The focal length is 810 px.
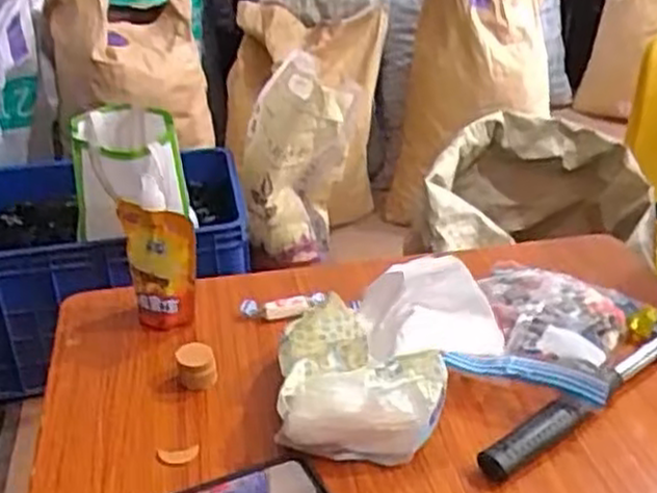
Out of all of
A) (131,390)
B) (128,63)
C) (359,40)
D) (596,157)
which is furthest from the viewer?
(359,40)

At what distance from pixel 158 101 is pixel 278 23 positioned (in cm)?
60.6

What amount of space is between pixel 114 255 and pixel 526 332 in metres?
1.084

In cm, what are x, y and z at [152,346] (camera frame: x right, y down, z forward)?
(-13.6, 7.7, 62.6)

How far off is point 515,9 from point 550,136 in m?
0.972

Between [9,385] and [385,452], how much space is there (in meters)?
1.248

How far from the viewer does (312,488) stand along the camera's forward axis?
472mm

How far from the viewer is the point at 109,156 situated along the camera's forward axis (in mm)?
1416

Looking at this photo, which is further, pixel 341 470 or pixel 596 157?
pixel 596 157

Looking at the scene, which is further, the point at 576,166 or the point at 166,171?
the point at 166,171

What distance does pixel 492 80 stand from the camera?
6.255 ft

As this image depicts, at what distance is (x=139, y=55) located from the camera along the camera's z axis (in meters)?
1.948

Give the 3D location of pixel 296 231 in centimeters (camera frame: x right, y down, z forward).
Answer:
(-7.4, -3.5, 188.4)

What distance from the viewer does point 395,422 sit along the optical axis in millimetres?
488

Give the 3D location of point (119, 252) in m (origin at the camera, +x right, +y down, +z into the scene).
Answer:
(-0.392, 0.011, 1.520)

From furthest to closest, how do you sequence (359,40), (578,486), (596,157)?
1. (359,40)
2. (596,157)
3. (578,486)

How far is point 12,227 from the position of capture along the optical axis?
5.763 feet

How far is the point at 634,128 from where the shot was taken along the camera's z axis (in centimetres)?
111.6

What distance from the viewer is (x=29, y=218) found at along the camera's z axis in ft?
5.820

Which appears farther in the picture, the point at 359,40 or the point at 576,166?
the point at 359,40

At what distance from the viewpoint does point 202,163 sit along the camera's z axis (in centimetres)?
191.3

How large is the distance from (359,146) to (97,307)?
1438mm

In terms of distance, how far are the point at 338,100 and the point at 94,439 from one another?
1.263 metres
